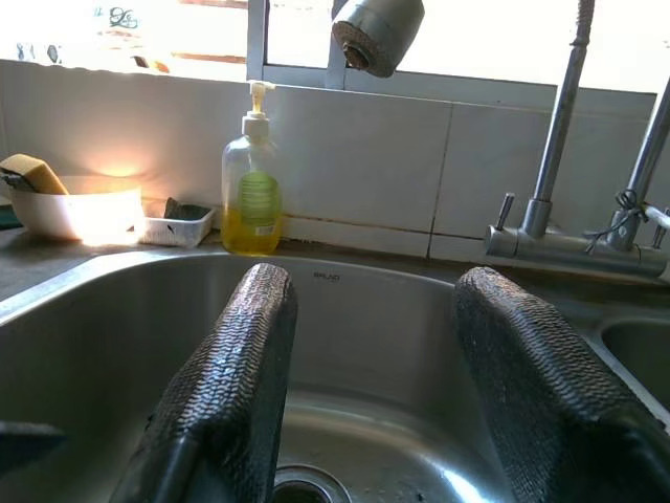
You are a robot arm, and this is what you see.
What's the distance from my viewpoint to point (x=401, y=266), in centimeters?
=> It's roughly 49.3 centimeters from the lens.
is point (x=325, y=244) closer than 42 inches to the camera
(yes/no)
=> Yes
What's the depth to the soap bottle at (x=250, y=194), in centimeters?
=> Roughly 46.0 centimeters from the viewpoint.
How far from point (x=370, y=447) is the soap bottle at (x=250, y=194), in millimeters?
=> I'd say 311 millimeters.
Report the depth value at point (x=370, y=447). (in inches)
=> Approximately 18.7 inches.
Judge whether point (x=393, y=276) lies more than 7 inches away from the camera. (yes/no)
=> Yes
